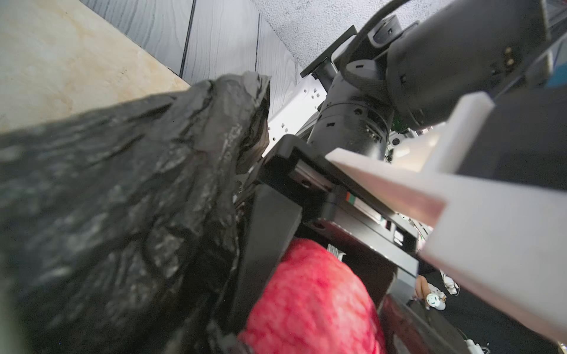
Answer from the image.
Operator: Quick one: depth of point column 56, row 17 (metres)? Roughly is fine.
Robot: 0.30 m
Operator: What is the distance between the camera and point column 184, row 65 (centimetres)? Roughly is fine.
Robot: 49 cm
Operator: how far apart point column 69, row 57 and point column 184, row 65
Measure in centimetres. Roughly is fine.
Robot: 23 cm
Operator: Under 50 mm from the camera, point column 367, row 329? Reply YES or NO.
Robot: NO
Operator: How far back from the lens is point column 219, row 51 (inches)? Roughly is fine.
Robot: 19 in
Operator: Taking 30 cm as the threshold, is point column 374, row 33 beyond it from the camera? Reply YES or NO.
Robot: NO
